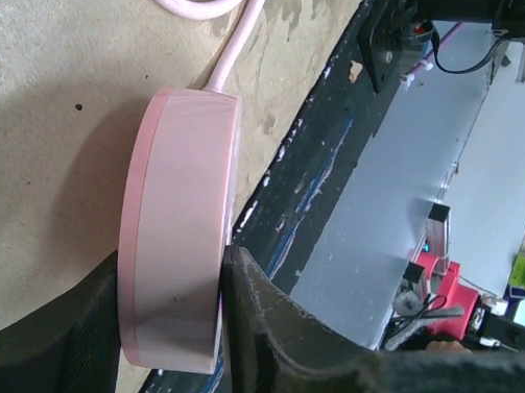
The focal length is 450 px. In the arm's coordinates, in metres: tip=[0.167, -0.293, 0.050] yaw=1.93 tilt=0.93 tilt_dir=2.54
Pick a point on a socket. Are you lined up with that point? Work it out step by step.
Socket: pixel (177, 229)
Going straight down, the gripper lands at: (92, 211)
Error right in the picture ≈ -0.017 m, ignoring height (the point only appears right of the landing spot because of the viewpoint)
Error up in the picture ≈ 0.021 m, ignoring height (the point only appears below the landing spot because of the viewpoint)
Picture right, in the arm's axes = (cos(yaw), sin(yaw)) = (cos(1.93), sin(1.93)) = (-0.352, 0.936)
Picture up, in the arm's axes = (-sin(yaw), cos(yaw)) = (-0.936, -0.352)
Move = error right * picture right + error up * picture up = -0.017 * (-0.352, 0.936) + 0.021 * (-0.936, -0.352) = (-0.014, -0.023) m
Target = tip + move = (0.167, -0.293) + (-0.014, -0.023) = (0.153, -0.316) m
Distance to move = sqrt((-0.014)^2 + (-0.023)^2) = 0.027 m
Lined up (within 0.02 m)? 0.027 >= 0.02, so no
